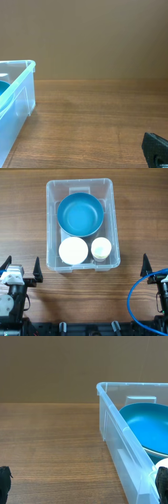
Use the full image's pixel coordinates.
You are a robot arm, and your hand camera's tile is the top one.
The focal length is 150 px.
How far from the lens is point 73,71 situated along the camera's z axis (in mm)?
624

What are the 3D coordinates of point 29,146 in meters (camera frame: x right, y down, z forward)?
(-0.118, 0.136, 0.319)

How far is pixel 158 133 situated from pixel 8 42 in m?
0.58

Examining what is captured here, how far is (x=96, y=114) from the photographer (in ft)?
1.38

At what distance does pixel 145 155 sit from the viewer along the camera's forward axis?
0.315 ft

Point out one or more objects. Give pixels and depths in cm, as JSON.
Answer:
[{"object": "container", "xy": [17, 101], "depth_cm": 32.0}, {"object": "brown wall", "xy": [113, 37], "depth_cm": 56.1}]

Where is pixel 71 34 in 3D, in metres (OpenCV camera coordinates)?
(-0.045, -0.183, 0.555)

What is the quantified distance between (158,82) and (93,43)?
0.962 ft

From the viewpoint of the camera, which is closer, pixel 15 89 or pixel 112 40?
pixel 15 89

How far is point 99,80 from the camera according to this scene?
0.62 meters

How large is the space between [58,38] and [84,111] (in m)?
0.30

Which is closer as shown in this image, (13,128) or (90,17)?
(13,128)

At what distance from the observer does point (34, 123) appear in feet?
1.28

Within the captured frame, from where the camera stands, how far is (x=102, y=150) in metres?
0.31

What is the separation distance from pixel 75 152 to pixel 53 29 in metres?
0.43

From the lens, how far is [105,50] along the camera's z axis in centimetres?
58.2

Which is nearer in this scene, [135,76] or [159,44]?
[159,44]

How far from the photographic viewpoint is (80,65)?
24.10 inches
